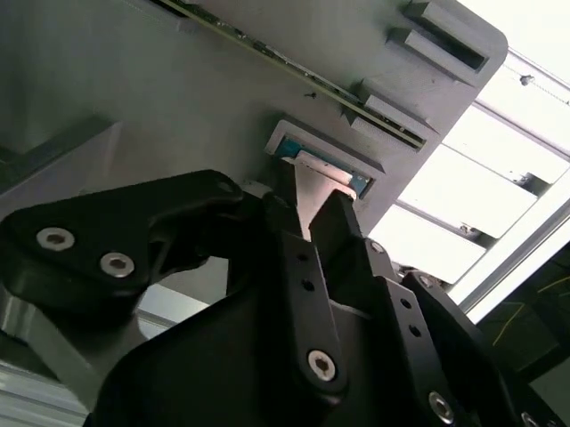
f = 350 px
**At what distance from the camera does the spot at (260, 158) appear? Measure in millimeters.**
It's 179 millimeters away.

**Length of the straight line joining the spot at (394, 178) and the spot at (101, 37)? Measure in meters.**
Estimated: 0.152 meters.

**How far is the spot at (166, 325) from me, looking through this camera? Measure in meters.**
Maybe 0.253 meters.

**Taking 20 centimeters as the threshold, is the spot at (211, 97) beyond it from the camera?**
No.

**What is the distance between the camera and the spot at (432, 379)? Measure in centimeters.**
7.3 centimeters.

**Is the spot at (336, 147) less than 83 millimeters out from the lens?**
No.

